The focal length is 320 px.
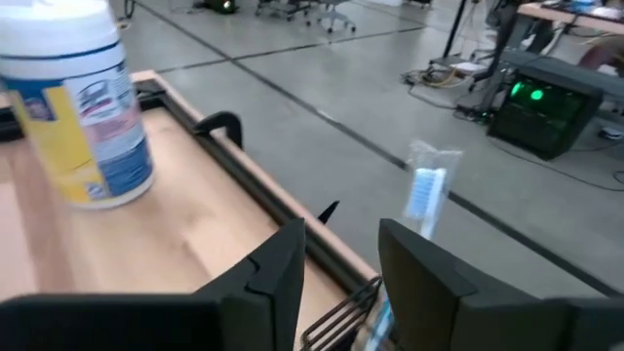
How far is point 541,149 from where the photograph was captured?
219.4cm

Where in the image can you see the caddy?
(343, 311)

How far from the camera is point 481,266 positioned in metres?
1.413

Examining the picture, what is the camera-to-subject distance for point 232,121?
20.03 inches

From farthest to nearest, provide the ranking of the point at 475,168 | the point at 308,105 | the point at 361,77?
1. the point at 361,77
2. the point at 308,105
3. the point at 475,168

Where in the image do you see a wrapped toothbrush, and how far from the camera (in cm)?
(427,193), 17.4 cm

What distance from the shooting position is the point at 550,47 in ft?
7.925

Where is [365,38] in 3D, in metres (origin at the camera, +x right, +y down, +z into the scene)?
(0.682, -1.770, 4.052)

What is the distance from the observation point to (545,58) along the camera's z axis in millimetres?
2239

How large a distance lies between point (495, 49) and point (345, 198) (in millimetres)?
2096

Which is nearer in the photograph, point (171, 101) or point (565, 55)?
point (171, 101)

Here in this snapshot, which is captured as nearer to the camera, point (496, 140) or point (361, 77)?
point (496, 140)

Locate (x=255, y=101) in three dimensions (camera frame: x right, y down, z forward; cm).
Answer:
(-43.5, -58.0, 246.5)

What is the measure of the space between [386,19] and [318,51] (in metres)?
2.016

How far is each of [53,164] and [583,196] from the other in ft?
8.131

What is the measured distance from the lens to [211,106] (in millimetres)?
2327

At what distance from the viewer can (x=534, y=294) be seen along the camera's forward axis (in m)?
1.322

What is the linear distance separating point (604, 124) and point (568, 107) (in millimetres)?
923

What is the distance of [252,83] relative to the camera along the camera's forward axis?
271.3cm
